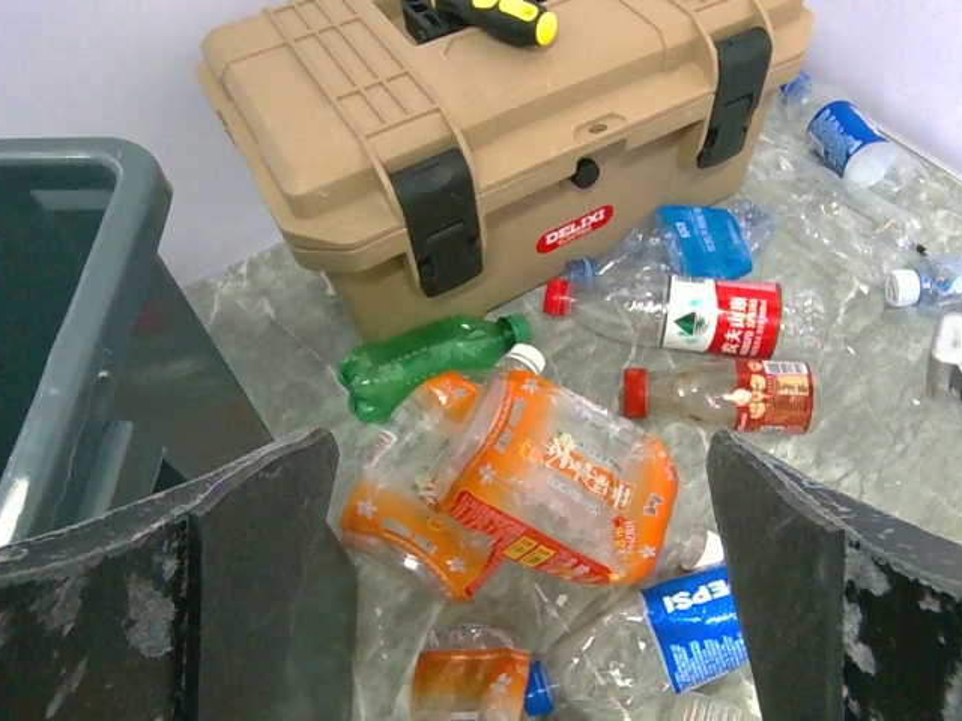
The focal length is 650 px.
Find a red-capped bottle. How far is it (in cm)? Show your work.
Location: (722, 394)
Opposite edges: (622, 391), (813, 398)
Span in the image = √((813 - 622)² + (398 - 391)²) = 191 px
Actual span ≈ 14.1 cm
Distance = focal length · actual span / span in the image = 650 · 14.1 / 191 = 48.0 cm
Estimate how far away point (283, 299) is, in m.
0.612
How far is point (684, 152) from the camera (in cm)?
54.5
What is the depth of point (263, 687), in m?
0.113
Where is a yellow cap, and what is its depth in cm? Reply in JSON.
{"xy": [544, 33], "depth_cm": 43.0}
